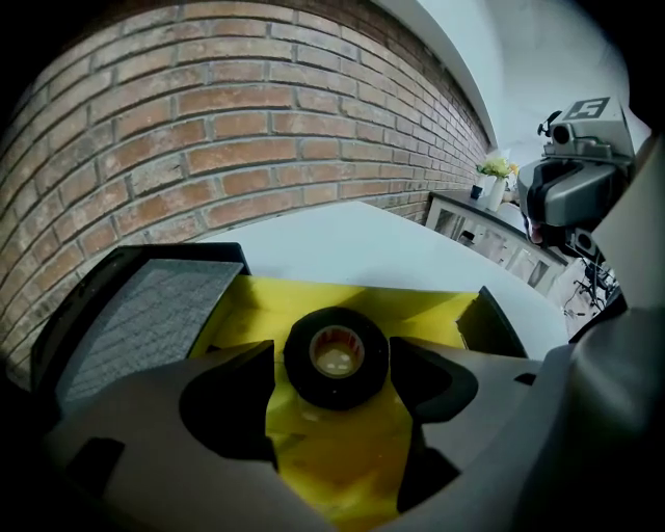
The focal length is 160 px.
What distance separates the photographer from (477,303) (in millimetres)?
109

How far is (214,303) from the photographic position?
8.6 cm

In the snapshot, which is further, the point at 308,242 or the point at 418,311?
the point at 308,242

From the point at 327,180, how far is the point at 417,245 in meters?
0.29

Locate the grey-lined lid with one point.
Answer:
(136, 311)

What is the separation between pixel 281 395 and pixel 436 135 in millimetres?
1030

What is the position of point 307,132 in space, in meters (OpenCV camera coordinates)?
(-0.061, -0.309, 0.298)

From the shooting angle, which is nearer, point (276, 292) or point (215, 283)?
point (215, 283)

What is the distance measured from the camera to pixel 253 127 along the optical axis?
233 millimetres

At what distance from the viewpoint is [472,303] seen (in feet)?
0.37

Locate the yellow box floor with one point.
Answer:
(353, 469)

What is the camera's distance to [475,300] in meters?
0.11

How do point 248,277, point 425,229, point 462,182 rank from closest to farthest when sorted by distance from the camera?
point 248,277 < point 425,229 < point 462,182

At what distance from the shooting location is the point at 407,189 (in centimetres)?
63.0

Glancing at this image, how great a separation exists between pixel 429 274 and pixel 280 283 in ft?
0.65

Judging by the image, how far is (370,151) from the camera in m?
0.42

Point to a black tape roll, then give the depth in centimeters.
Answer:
[336, 357], 11.8 centimeters

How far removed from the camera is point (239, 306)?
0.14 m

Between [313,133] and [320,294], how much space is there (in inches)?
15.11

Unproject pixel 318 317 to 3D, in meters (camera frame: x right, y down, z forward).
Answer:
(-0.012, 0.042, 0.124)
